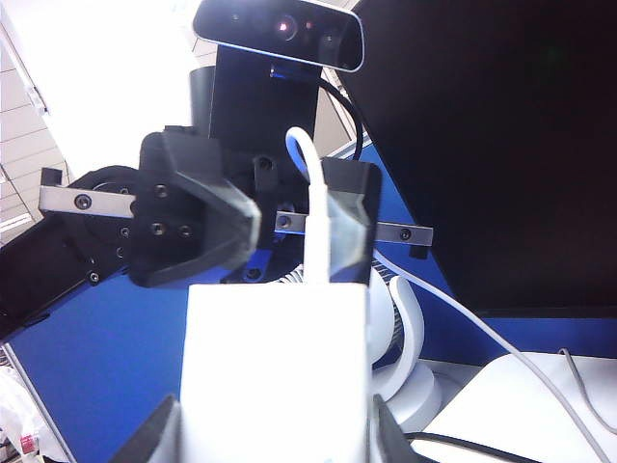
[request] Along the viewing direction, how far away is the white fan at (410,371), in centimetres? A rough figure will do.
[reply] That's 68 centimetres.
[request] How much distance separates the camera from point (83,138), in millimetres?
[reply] Point (83,138) sits about 2183 millimetres away.
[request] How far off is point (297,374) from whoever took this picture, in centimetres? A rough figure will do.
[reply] The camera is 9 centimetres from point (297,374).
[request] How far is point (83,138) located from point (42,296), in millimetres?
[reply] Close to 2197 millimetres.
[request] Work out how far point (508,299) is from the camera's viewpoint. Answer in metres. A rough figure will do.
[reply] I'd say 0.47 metres.
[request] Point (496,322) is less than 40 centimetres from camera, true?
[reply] No.
